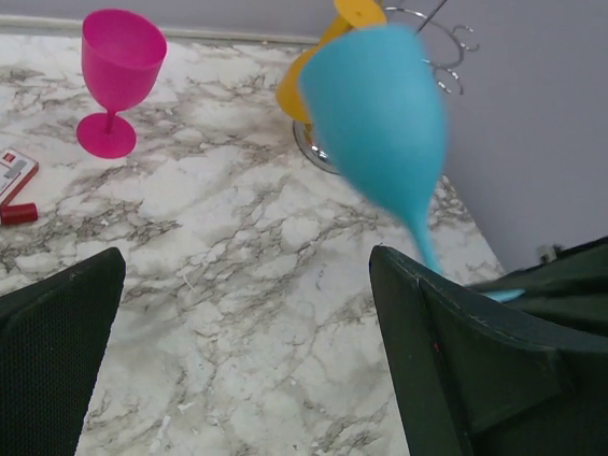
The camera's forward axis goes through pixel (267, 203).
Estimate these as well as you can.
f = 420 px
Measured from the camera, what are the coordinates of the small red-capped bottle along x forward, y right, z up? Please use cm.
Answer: (43.9, -26.6, -1.2)
